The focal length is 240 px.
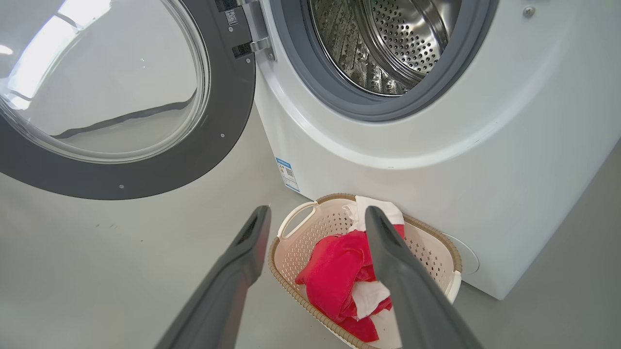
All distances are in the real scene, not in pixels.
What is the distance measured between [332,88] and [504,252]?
0.379 metres

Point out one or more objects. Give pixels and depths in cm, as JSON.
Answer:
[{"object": "clothes", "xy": [330, 271], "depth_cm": 39.2}, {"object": "basket", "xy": [291, 252], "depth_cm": 47.9}]

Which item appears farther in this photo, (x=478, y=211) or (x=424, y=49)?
(x=424, y=49)

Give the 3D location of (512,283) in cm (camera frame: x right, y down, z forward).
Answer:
(31.4, 17.1, 35.5)

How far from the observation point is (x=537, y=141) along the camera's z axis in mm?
236

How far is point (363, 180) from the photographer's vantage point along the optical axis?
1.536 feet

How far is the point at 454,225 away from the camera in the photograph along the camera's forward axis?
374 mm

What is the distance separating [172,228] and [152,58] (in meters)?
0.570

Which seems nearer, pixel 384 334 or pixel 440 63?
pixel 440 63

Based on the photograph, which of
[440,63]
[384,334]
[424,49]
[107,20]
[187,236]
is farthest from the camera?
[187,236]

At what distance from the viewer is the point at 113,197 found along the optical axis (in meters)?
0.436

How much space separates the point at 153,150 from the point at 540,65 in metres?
0.551

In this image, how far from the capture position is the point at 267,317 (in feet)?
1.600

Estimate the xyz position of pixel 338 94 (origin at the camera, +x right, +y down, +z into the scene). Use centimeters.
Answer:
(5.5, -14.4, 43.6)

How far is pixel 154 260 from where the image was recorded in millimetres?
684

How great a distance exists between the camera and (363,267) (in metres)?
0.380

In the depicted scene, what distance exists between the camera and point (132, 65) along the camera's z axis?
14.52 inches

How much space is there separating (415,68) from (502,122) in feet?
1.505
